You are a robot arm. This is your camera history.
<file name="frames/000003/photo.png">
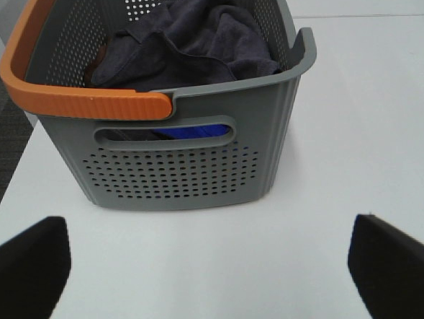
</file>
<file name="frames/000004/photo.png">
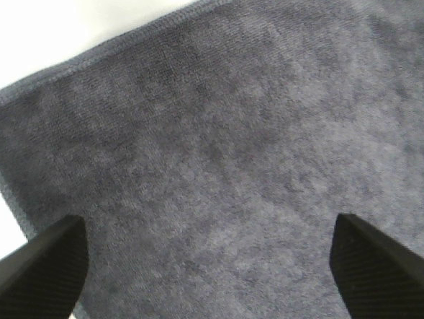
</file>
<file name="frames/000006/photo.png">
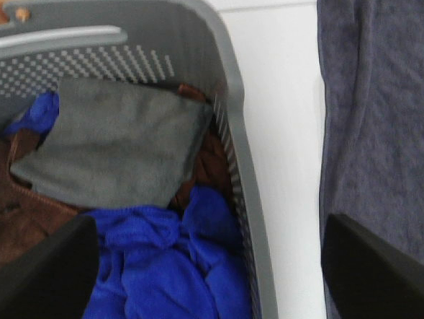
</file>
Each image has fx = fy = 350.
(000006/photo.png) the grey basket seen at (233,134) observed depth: 24.3 cm
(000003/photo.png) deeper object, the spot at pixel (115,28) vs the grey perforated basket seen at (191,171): the spot at pixel (115,28)
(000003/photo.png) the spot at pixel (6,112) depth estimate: 155.7 cm
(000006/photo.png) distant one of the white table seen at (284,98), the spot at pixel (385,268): the white table seen at (284,98)
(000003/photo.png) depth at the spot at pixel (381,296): 10.5 cm
